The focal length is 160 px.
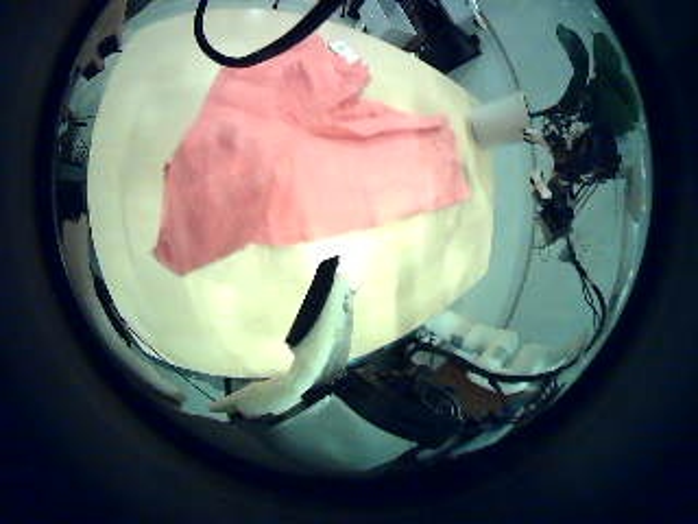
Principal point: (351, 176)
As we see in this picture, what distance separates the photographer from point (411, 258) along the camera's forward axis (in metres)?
0.325

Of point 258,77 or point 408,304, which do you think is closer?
point 258,77

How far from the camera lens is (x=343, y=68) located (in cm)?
25.9

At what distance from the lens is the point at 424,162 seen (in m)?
0.352

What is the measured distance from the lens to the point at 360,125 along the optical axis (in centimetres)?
25.5

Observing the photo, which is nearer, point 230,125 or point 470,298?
point 230,125

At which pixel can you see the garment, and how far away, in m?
(306, 149), 0.216 m

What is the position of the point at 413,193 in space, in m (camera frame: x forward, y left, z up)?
(0.310, -0.120, -0.032)

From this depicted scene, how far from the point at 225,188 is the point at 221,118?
3.82 inches

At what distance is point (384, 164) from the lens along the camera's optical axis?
28.7 cm

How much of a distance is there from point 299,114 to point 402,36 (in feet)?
4.023

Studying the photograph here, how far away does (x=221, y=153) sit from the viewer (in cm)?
15.0

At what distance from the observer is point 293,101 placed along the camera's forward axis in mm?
216

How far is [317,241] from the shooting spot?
0.242 meters

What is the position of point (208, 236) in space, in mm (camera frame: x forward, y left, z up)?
(120, 138, -58)

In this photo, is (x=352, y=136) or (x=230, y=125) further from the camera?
(x=352, y=136)

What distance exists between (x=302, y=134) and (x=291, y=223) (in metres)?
0.120

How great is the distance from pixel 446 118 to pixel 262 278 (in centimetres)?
48.8
